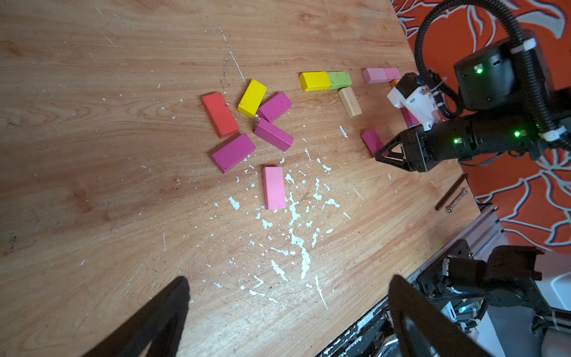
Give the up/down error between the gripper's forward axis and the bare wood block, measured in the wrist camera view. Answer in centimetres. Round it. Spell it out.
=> Up: two centimetres.
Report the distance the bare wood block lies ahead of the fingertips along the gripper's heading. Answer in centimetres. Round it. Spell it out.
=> Thirty-seven centimetres.
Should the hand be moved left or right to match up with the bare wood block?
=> Right.
